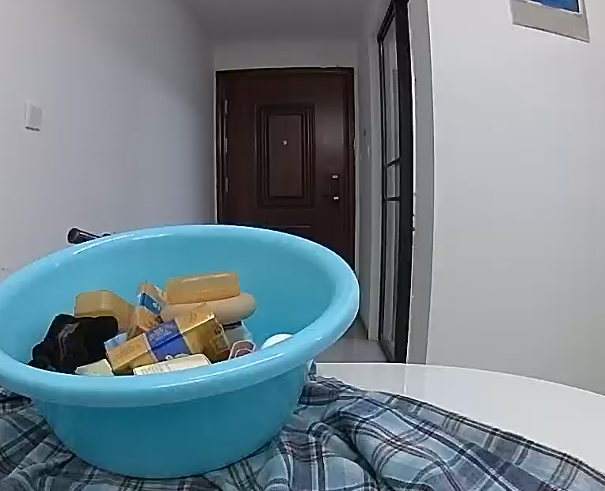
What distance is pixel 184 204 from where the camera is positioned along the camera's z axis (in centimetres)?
326.3

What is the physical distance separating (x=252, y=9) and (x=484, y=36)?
94.20 inches

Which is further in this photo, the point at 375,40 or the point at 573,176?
the point at 375,40

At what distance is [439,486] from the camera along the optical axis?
0.247 meters

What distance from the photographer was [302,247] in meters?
0.450

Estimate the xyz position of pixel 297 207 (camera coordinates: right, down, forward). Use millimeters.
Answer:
(-43, -336, 4284)

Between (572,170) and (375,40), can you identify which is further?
(375,40)

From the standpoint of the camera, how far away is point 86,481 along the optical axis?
29.7 centimetres

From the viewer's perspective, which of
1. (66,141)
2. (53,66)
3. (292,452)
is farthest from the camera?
(66,141)

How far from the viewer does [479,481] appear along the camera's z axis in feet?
0.905

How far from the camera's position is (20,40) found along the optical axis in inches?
48.45

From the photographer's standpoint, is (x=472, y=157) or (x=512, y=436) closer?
(x=512, y=436)

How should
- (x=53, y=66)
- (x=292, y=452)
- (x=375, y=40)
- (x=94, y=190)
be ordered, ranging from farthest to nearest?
(x=375, y=40) → (x=94, y=190) → (x=53, y=66) → (x=292, y=452)

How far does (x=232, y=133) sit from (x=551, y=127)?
123.33 inches

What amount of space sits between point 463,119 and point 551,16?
59.3cm

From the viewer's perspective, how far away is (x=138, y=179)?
93.31 inches

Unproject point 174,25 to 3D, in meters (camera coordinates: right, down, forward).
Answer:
(-0.790, -1.483, 2.896)

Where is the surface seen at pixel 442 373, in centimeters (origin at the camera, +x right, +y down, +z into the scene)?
(17.3, 15.1, 56.5)

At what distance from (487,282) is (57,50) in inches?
66.64

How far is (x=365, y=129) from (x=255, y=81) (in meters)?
1.126

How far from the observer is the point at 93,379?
0.764 ft

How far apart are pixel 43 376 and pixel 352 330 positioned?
356.2 centimetres

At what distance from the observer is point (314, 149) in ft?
13.896
